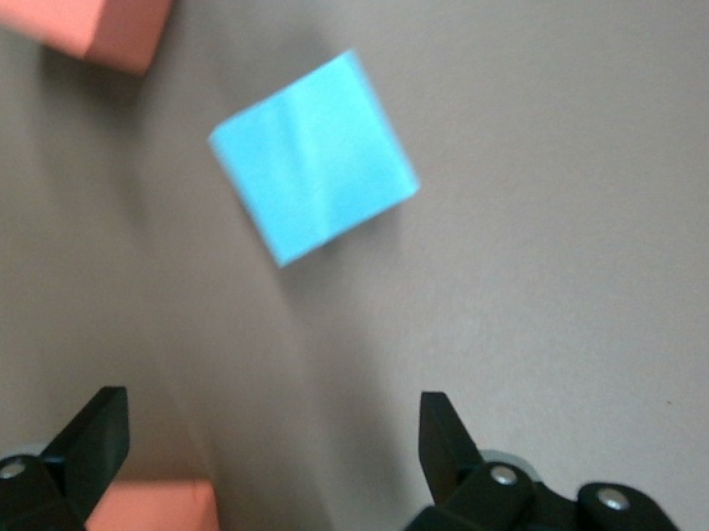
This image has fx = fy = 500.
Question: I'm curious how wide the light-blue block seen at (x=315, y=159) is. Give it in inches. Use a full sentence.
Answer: Edge to edge, the light-blue block seen at (x=315, y=159) spans 2.5in.

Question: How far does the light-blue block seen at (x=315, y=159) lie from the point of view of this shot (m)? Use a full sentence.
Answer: From the lens, the light-blue block seen at (x=315, y=159) is about 0.188m away.

